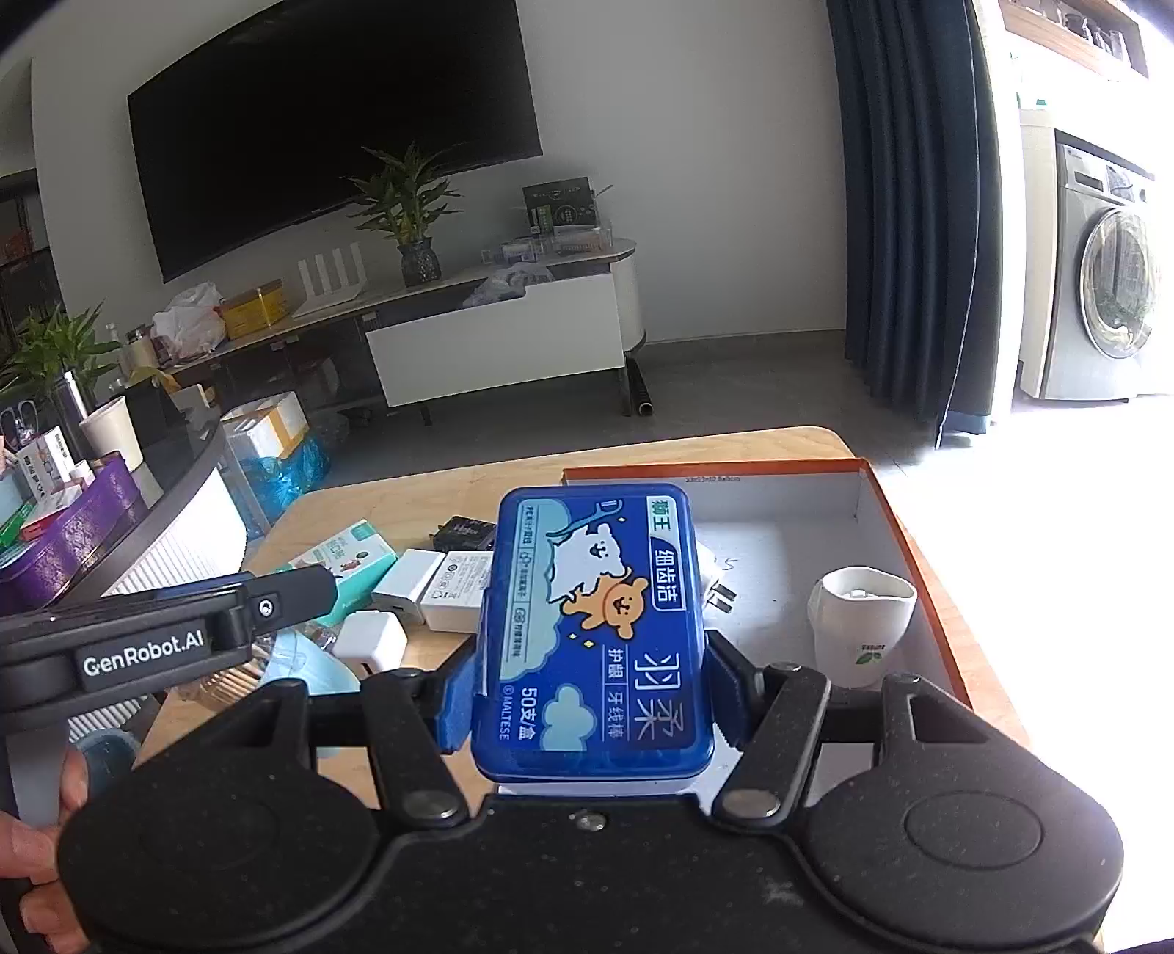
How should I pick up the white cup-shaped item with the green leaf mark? Grip it gently around its sides and keep it upright as you lift, in case there is something inside.
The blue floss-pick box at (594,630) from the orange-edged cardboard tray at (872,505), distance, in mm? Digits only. 291
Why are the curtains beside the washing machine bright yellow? They aren't yellow; the curtains next to the washing machine are dark blue.
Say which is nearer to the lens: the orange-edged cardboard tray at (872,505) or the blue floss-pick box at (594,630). blue floss-pick box
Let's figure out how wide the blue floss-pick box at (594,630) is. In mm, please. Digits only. 50
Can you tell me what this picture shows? A black gripper holds a blue box with cartoon animals on it above a wooden table with a shallow open tray and small packages, in a living room with a wall-mounted TV, plants and a washing machine off to the right.
